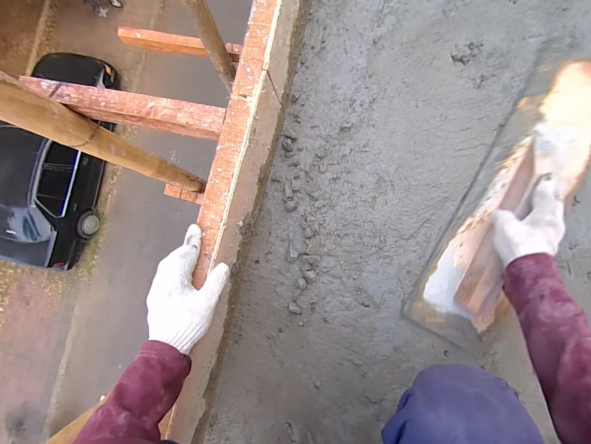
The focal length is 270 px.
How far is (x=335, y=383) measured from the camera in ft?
1.758

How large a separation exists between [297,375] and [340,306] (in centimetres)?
16.2

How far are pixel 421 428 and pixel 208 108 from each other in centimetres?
47.1

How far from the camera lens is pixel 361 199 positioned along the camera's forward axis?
0.538 m

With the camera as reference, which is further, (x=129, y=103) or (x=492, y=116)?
(x=492, y=116)

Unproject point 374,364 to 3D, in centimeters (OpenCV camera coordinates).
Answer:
(15.2, 27.2, 52.2)

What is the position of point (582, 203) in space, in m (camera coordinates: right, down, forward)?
(0.516, -0.033, 0.490)

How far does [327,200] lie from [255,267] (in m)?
0.201

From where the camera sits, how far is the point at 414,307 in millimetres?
507

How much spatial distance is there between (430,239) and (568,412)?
28.4 cm

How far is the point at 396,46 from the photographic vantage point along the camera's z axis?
543mm

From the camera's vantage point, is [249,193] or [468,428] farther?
[249,193]

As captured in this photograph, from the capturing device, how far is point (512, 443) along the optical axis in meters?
0.219

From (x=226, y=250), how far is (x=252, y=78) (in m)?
0.267

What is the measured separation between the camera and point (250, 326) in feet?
1.812

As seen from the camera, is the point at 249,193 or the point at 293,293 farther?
the point at 293,293

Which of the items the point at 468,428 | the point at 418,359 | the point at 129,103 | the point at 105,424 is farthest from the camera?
the point at 418,359

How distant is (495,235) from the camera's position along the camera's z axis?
42.9cm

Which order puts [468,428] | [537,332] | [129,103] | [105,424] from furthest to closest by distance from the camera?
[129,103]
[537,332]
[105,424]
[468,428]

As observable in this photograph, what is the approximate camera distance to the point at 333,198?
54.6cm

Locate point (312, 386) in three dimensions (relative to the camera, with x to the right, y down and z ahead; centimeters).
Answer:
(3.3, 32.5, 53.8)

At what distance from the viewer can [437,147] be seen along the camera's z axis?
0.523m

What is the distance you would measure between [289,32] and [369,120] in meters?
0.214
